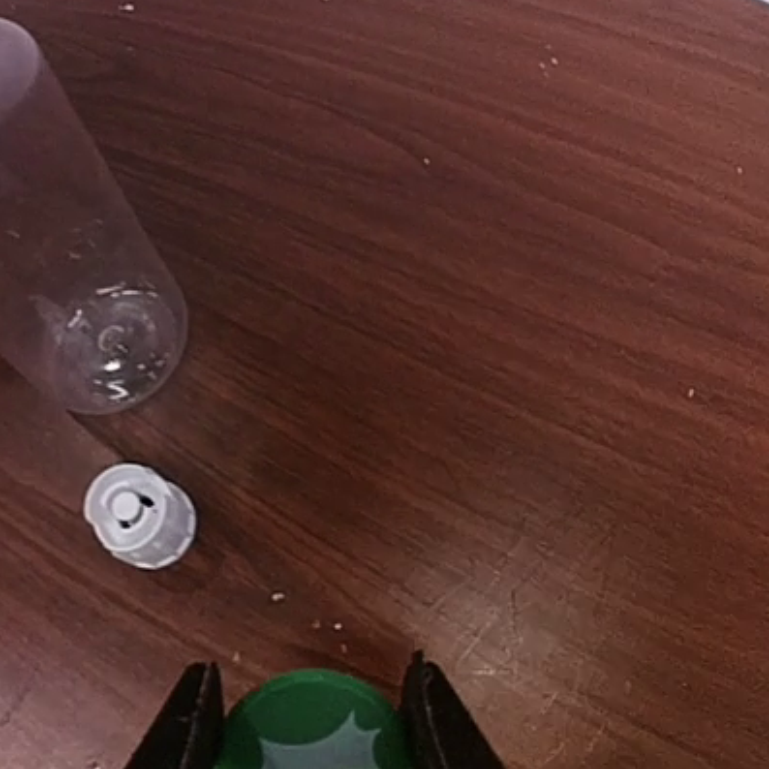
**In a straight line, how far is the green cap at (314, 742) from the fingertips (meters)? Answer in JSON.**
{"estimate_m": 0.011}

